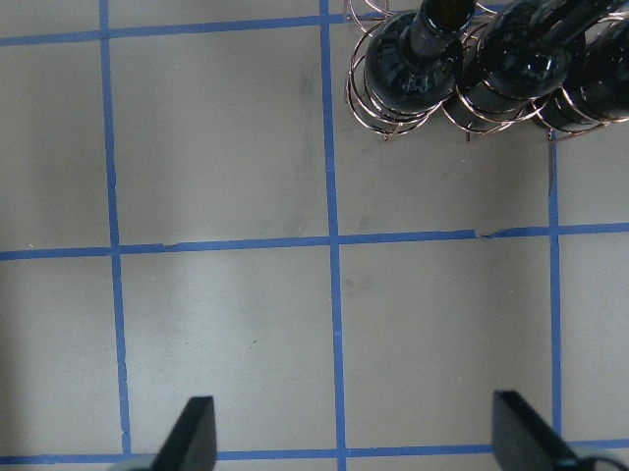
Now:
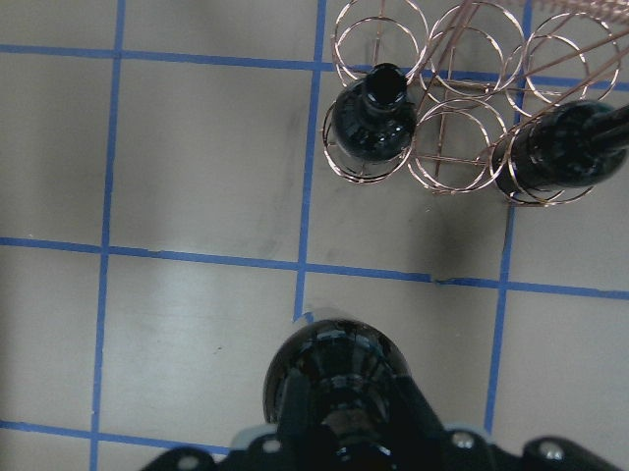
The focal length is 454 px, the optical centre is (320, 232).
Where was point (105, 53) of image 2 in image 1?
[91, 35]
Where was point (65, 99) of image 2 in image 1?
[51, 91]
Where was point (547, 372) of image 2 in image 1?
[614, 318]
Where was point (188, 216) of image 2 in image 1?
[202, 201]
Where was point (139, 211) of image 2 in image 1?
[147, 203]
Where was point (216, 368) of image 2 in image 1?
[254, 364]
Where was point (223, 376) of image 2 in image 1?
[263, 372]
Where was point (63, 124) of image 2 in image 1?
[52, 118]
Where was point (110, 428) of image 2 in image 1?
[144, 447]
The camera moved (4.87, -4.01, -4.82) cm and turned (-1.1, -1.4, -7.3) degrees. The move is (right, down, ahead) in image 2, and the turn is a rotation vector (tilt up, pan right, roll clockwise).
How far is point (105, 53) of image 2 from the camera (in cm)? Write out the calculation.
Same point in image 1: (91, 35)
Lens distortion: small
Corrected for the turn = (91, 35) rotated by (1.1, 1.4, 7.3) degrees = (130, 0)
Shift in y = 0 - 53 = -53 px
Pixels from centre = 0 - 232 = -232 px
Depth = (focal length · move down - pixels from centre · move ahead) / shift = (454 · (-4.01) - (-232) · (-4.82)) / (-53) = (-1820.54 - 1118.24) / (-53) = -2938.78 / (-53) = 55.4 cm
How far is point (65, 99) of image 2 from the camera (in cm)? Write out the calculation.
Same point in image 1: (51, 91)
Lens distortion: small
Corrected for the turn = (51, 91) rotated by (1.1, 1.4, 7.3) degrees = (84, 51)
Shift in y = 51 - 99 = -48 px
Pixels from centre = 51 - 232 = -181 px
Depth = (focal length · move down - pixels from centre · move ahead) / shift = (454 · (-4.01) - (-181) · (-4.82)) / (-48) = (-1820.54 - 872.42) / (-48) = -2692.96 / (-48) = 56.1 cm
